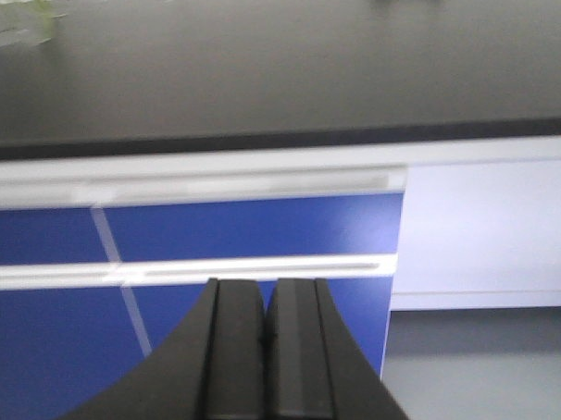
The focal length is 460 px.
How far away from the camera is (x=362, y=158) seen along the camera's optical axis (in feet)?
1.592

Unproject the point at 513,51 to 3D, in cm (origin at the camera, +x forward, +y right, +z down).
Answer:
(59.3, 29.9, -20.4)

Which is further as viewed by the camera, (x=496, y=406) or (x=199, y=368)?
(x=496, y=406)

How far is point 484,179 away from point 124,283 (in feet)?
2.573

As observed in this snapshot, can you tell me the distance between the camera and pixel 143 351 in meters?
0.710

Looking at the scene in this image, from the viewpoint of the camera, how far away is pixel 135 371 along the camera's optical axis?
3.20 inches

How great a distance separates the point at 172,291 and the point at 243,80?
11.89 inches

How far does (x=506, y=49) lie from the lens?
601 mm

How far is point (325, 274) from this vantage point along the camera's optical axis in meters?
0.602

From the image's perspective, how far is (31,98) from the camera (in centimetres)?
58.1

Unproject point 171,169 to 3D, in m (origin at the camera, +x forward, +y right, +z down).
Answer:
(0.503, -0.121, -0.045)

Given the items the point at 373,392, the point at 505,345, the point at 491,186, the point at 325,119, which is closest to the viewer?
the point at 373,392

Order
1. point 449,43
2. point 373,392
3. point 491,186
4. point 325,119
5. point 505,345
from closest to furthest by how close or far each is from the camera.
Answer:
point 373,392
point 325,119
point 449,43
point 491,186
point 505,345

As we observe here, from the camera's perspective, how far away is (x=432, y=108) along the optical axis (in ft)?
1.562

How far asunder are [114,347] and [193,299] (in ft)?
0.661

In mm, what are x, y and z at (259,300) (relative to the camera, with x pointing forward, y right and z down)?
(115, -5, 23)

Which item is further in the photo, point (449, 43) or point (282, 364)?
point (449, 43)

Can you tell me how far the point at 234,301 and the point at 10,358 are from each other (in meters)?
0.743

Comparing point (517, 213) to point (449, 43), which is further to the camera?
point (517, 213)

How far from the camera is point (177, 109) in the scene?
1.698 feet

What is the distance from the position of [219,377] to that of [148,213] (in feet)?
1.629

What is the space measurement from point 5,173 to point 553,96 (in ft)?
1.883

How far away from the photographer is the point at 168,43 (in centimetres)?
73.0
